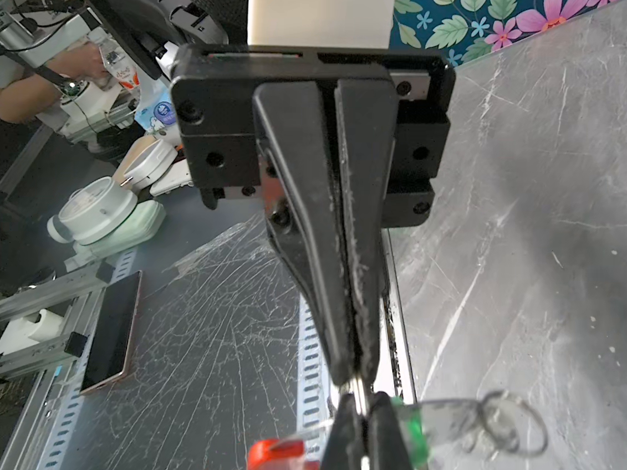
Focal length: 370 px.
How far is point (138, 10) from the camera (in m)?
0.297
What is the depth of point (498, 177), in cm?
47.2
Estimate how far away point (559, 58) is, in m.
0.551
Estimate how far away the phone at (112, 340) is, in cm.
52.9
